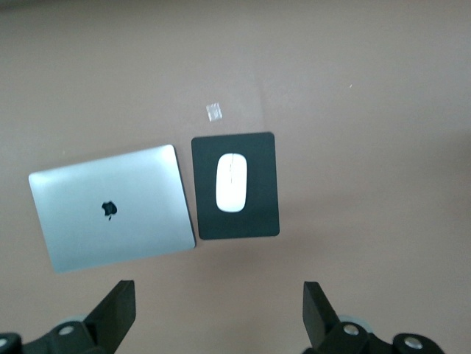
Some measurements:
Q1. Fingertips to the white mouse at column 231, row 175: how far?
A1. Distance is 15.1 inches.

